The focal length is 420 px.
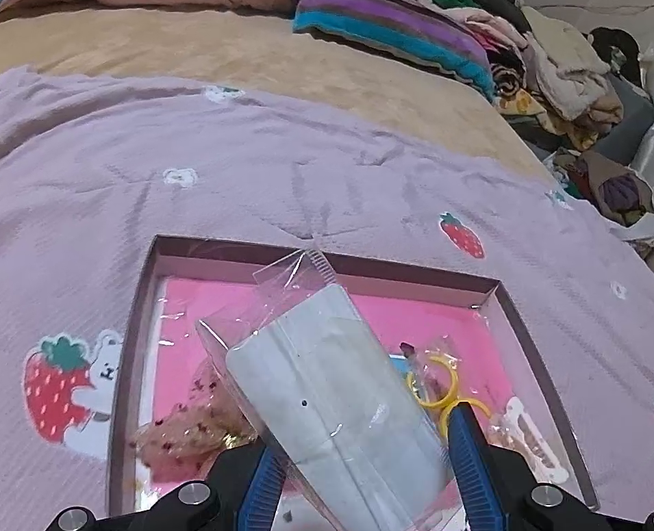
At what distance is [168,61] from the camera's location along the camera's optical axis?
63.9 cm

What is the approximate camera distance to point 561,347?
37.6 centimetres

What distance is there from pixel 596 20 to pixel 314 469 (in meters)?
2.460

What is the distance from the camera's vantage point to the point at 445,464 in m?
0.105

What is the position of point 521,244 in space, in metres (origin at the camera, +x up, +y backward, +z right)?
(0.031, -0.496, 0.245)

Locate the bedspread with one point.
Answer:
(301,172)

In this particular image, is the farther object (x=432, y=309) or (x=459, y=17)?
(x=459, y=17)

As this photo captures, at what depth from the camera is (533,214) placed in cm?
58.4

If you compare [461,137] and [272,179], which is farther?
[461,137]

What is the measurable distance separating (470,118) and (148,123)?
0.692 meters

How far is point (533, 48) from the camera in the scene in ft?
4.712

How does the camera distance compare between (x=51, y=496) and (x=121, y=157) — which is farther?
(x=121, y=157)

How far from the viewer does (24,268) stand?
10.11 inches

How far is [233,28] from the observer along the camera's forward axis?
0.887 meters

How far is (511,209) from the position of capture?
57.0 centimetres

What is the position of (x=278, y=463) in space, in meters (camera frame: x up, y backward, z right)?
(-0.048, -0.095, -0.013)

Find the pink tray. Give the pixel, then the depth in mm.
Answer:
(507,306), 357 mm

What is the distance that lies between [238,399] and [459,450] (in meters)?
0.057

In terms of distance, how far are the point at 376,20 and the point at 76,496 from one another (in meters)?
1.148

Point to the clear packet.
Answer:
[332,419]
